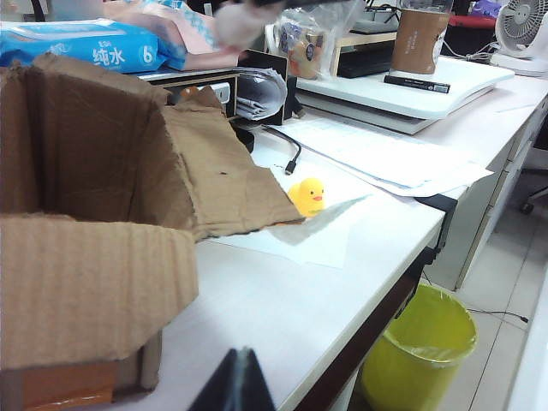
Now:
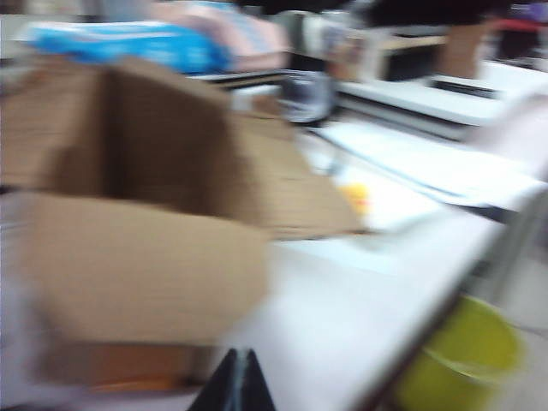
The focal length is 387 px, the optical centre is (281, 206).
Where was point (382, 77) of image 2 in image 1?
[340, 74]
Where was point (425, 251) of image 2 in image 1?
[376, 244]
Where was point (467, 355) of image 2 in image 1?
[431, 341]
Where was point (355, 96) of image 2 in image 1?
[314, 93]
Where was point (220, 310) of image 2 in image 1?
[144, 316]
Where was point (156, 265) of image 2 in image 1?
[75, 274]
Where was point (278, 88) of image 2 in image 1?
[234, 86]
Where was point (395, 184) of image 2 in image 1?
[350, 179]
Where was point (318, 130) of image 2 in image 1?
[278, 128]
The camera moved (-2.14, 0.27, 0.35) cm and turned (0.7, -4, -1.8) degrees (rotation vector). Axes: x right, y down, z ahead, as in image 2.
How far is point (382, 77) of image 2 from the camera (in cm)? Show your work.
In image 1: (340, 74)
Lens distortion: small
Corrected for the turn = (340, 74) rotated by (-0.7, 4, 1.8) degrees = (372, 80)
Disparity in x = 372 - 382 = -10 px
Pixels from centre = 372 - 281 = 91 px
Depth = (focal length * move right - pixels from centre * move ahead) / disparity = (387 * (-2.14) - 91 * 0.35) / (-10) = (-828.18 - 31.85) / (-10) = -860.03 / (-10) = 86.0 cm
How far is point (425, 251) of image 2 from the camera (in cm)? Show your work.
In image 1: (376, 244)
Lens distortion: small
Corrected for the turn = (376, 244) rotated by (-0.7, 4, 1.8) degrees = (404, 253)
Disparity in x = 404 - 425 = -21 px
Pixels from centre = 404 - 281 = 123 px
Depth = (focal length * move right - pixels from centre * move ahead) / disparity = (387 * (-2.14) - 123 * 0.35) / (-21) = (-828.18 - 43.05) / (-21) = -871.23 / (-21) = 41.5 cm
